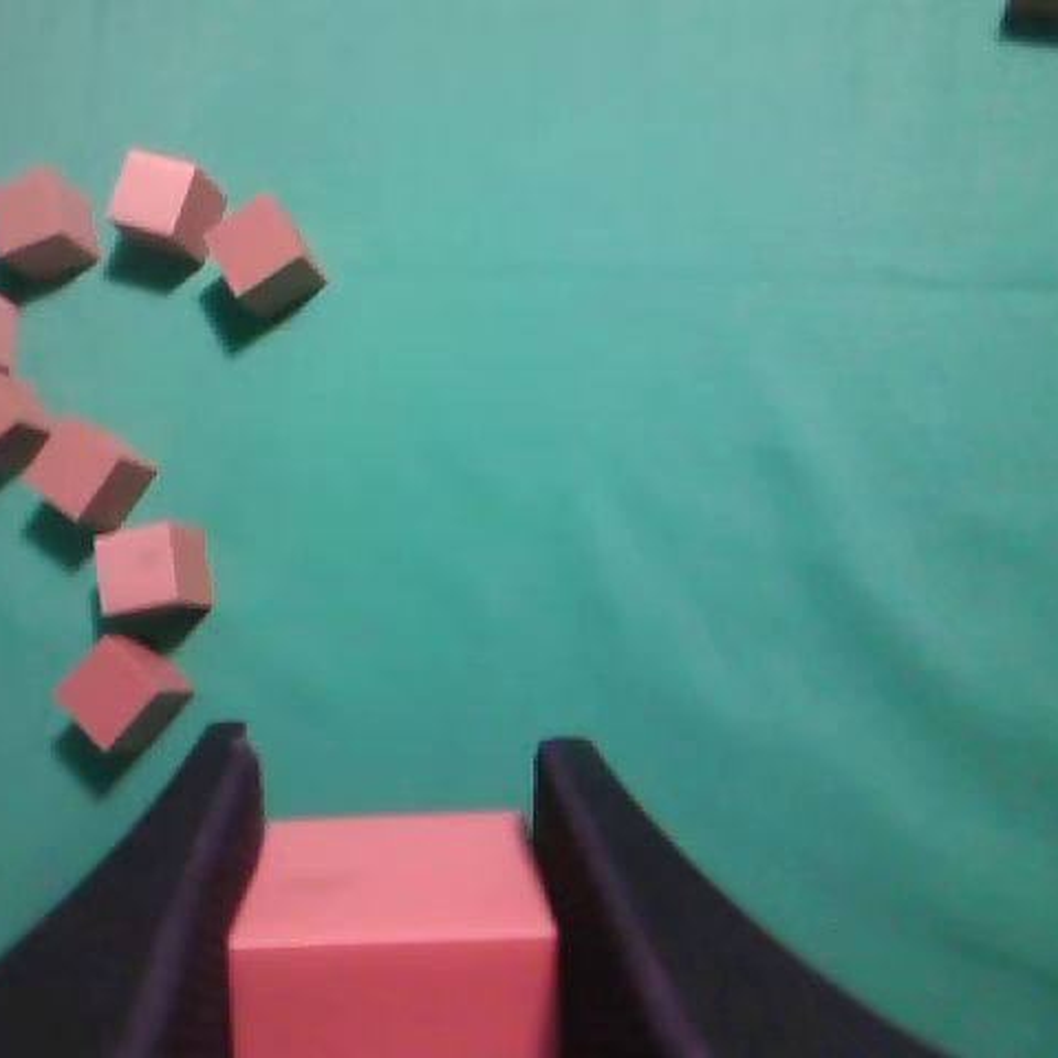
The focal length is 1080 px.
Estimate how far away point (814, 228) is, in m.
0.376
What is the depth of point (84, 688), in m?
0.381
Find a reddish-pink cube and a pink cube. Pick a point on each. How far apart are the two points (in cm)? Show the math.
Reddish-pink cube: pixel (40, 214), depth ≈ 42.8 cm
Pink cube: pixel (124, 693), depth ≈ 37.7 cm
Difference in the image plane ≈ 18.5 cm
Depth difference = 42.8 − 37.7 = 5.1 cm
Total distance = √(difference in the image plane² + depth difference²) = √(18.5² + 5.1²) = 19.2 cm
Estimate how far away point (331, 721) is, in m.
0.390
